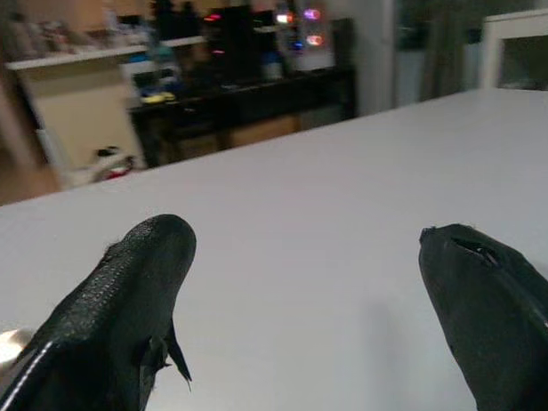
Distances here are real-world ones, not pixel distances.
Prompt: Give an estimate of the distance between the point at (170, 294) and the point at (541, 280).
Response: Somewhere around 7.7 cm.

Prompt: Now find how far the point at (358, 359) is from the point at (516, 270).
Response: I get 18.0 cm.

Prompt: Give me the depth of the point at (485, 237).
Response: The depth is 8.0 cm.

